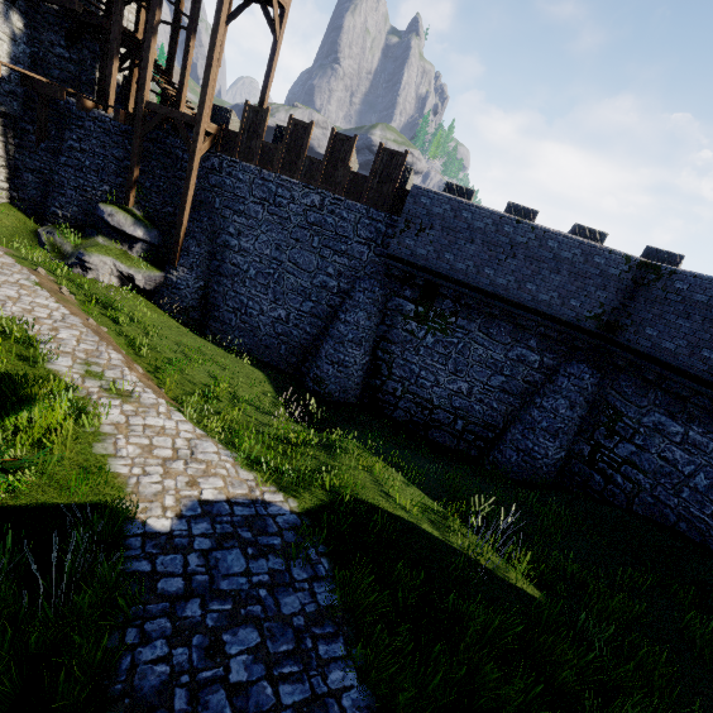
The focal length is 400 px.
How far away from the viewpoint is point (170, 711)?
3.83 meters

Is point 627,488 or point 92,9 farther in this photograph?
point 92,9

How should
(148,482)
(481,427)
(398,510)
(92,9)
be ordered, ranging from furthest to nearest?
1. (92,9)
2. (481,427)
3. (398,510)
4. (148,482)

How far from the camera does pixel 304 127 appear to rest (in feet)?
52.7

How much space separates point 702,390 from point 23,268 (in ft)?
67.8

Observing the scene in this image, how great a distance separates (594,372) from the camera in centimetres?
1437

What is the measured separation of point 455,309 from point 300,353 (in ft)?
23.1

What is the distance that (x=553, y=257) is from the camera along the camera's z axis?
14024mm

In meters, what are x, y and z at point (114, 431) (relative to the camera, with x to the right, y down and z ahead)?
(-4.44, 1.37, 7.19)

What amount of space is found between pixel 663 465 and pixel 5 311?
61.1ft

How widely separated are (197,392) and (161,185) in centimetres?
1253

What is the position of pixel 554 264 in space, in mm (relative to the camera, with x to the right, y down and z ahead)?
(6655, -3092, 14059)

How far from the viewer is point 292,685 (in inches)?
173

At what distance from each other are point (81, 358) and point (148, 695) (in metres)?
7.42

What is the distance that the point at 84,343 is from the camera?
963 centimetres

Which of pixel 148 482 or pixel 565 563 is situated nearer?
pixel 148 482

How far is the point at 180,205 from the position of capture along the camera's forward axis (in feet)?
56.2

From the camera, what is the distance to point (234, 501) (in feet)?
22.0

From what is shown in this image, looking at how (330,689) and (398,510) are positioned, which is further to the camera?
(398,510)

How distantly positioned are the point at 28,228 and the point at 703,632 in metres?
26.5

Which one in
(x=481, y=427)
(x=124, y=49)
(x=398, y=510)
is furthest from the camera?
(x=124, y=49)

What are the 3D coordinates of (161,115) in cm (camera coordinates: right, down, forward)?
(-806, -991, 1660)

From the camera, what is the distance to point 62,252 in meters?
17.1
